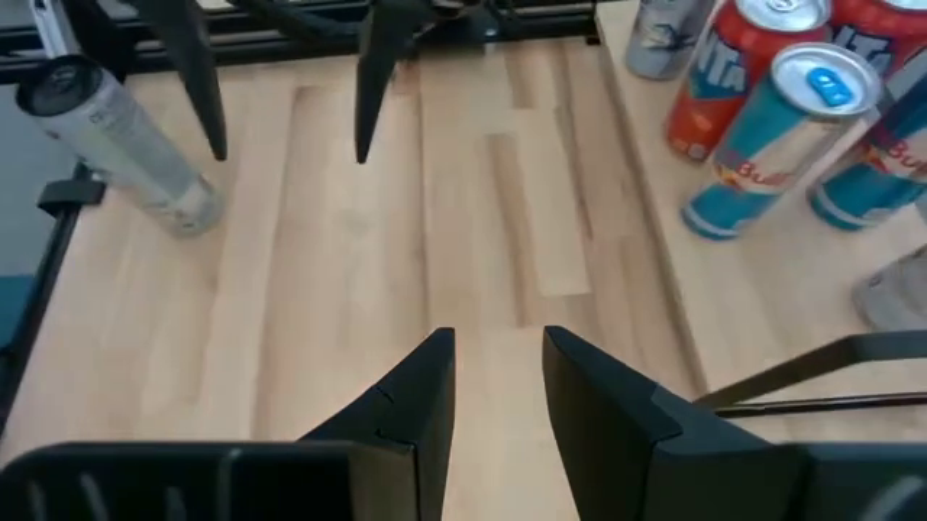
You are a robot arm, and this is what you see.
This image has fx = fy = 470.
Operator: Which way, leftward or rightward in the camera's view, must the beverage can near (758, 26) be slid to knock into the white can near (73, 96)? Format: JSON
Robot: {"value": "leftward"}
Operator: In standard pixel coordinates, does the white can near (73, 96) have a smaller x-coordinate than the blue can near (819, 89)? Format: JSON
Robot: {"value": "yes"}
